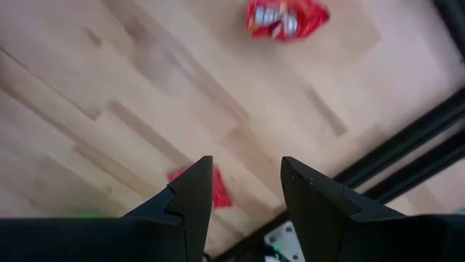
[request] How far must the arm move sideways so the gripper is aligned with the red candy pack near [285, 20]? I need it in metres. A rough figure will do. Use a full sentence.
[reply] Measured sideways from the fingers, the position of the red candy pack near [285, 20] is 0.04 metres right.
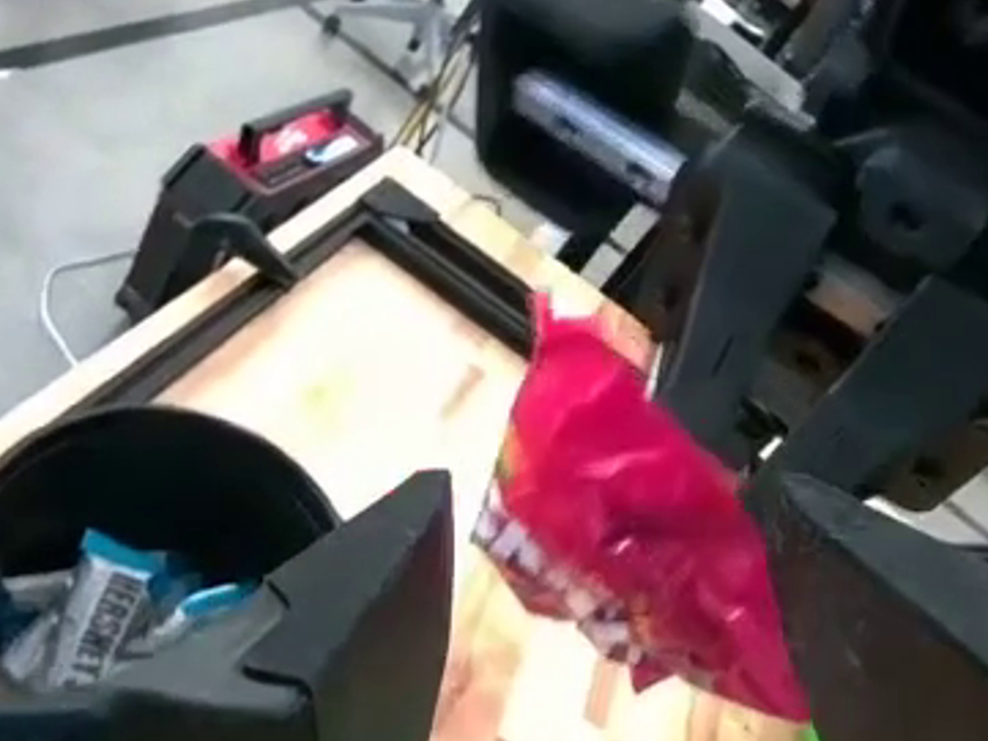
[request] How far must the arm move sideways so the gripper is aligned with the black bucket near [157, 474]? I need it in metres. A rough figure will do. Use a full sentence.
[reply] Measured sideways from the fingers, the position of the black bucket near [157, 474] is 0.18 metres left.
